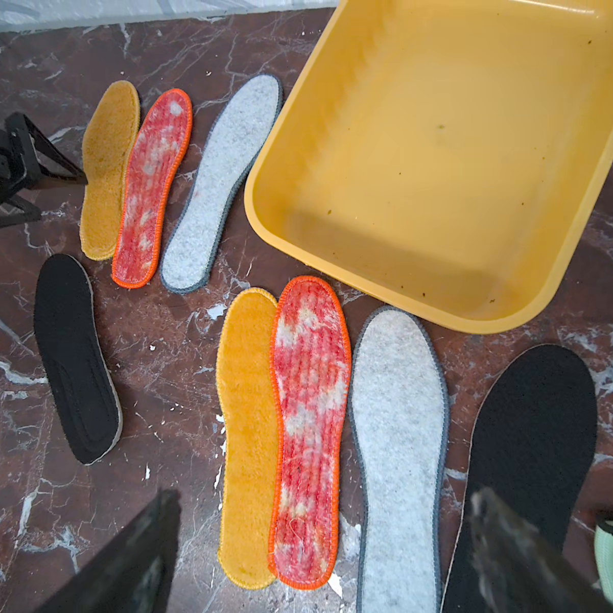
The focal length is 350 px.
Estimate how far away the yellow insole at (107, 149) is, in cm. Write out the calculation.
Physical size: about 23.2 cm
Opposite edges: (87, 257), (121, 81)
Size in pixels = sqrt((121 - 87)^2 + (257 - 81)^2) = 179 px
Distance from the camera = focal length * physical size / size in pixels = 350 * 23.2 / 179 = 45.4 cm
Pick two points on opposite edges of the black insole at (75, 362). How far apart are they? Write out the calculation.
Physical size: about 23.4 cm
Opposite edges: (50, 257), (98, 458)
Size in pixels = sqrt((98 - 50)^2 + (458 - 257)^2) = 207 px
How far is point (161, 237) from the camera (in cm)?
39.2
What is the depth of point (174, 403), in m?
0.342
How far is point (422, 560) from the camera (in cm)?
25.9
